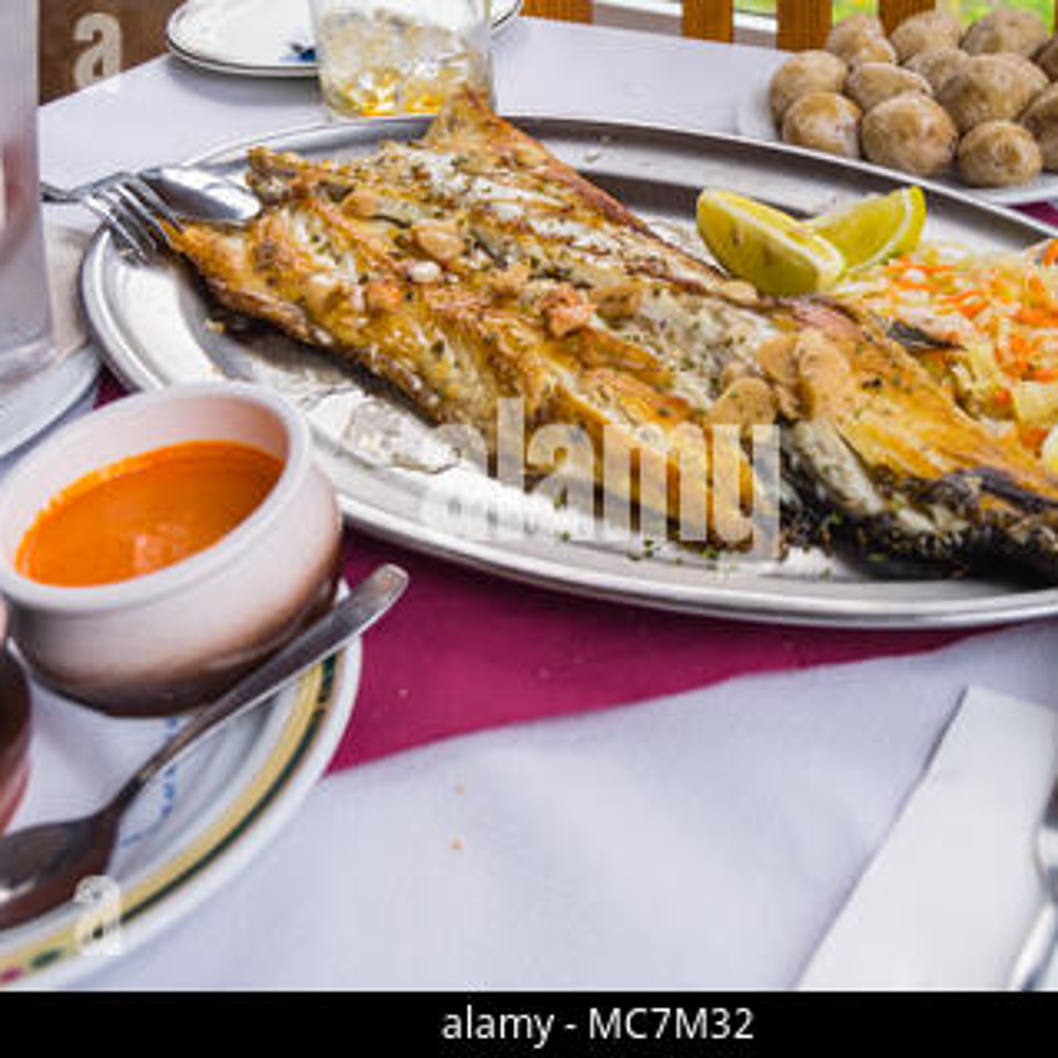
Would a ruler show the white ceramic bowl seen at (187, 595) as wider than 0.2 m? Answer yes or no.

No.

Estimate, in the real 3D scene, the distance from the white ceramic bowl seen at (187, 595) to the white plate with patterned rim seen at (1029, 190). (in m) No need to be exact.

0.49 m.

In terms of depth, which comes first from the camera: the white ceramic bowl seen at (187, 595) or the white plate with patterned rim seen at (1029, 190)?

The white ceramic bowl.

